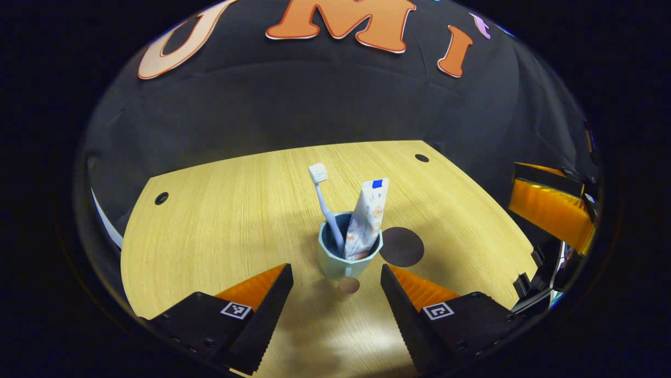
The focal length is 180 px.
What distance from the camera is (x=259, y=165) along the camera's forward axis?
0.46 metres

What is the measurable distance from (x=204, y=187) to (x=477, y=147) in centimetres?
134.8

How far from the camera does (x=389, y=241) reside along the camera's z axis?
31.1cm

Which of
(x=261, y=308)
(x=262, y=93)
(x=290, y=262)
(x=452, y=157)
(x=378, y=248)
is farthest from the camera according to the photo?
(x=452, y=157)

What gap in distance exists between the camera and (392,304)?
0.329ft

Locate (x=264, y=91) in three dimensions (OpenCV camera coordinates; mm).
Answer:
(-178, -278, 350)

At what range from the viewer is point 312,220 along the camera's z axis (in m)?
0.34

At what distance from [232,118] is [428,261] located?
59.5cm

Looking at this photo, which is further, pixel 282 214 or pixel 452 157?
pixel 452 157

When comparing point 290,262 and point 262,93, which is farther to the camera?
point 262,93

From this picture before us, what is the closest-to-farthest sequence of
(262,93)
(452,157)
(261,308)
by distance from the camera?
(261,308) < (262,93) < (452,157)

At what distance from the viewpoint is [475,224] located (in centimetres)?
35.2

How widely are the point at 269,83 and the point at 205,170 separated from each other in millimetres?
332

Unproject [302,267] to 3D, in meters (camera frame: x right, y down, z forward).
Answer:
(-0.054, 0.146, 0.258)

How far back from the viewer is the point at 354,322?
7.35 inches

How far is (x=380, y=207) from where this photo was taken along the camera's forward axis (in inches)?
7.62

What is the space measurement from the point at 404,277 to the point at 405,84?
23.18 inches

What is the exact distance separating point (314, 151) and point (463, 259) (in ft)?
1.73

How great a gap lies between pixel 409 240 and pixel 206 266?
0.39 meters

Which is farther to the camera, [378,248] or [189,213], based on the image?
[189,213]

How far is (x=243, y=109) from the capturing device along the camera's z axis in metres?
0.37

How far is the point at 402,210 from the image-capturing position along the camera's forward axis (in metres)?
0.38

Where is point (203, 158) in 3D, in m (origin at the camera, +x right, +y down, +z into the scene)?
(-0.406, -0.108, 0.419)
